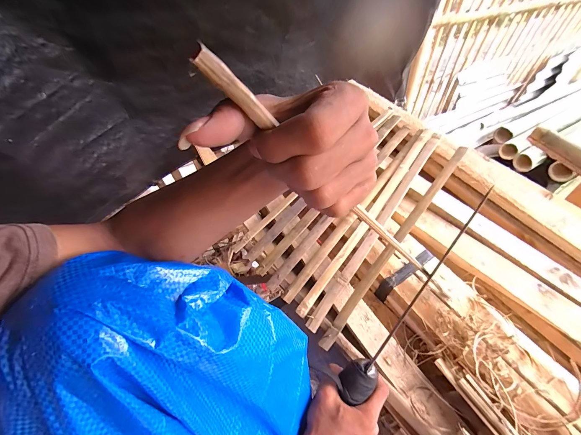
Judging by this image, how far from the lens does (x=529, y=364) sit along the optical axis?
0.396 meters

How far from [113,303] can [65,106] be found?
1.934ft

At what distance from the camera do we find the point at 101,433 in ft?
0.681

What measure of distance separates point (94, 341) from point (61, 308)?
0.105 feet

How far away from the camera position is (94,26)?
21.53 inches

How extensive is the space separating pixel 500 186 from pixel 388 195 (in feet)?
0.709

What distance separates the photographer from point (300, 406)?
350mm

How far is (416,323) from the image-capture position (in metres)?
0.472

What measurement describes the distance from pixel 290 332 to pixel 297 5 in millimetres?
787

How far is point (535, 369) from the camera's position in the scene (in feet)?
1.285

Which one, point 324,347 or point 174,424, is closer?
point 174,424

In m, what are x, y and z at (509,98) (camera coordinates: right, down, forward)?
(1.460, -0.791, 1.865)

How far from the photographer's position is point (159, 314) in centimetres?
21.2

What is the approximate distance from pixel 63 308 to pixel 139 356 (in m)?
0.061

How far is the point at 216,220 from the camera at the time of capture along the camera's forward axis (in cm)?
25.3

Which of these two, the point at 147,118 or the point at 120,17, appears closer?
the point at 120,17

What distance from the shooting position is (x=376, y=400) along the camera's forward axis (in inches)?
13.87

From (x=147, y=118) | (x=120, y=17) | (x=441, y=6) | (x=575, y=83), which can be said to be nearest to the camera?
(x=120, y=17)

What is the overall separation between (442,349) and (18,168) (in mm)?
809

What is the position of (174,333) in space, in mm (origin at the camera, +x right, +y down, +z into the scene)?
(-88, 89, 212)

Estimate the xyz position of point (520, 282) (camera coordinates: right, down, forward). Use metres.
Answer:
(0.379, 0.108, 0.461)

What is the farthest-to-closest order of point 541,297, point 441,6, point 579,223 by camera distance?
point 441,6 > point 579,223 > point 541,297

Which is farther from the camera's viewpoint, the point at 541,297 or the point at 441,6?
the point at 441,6
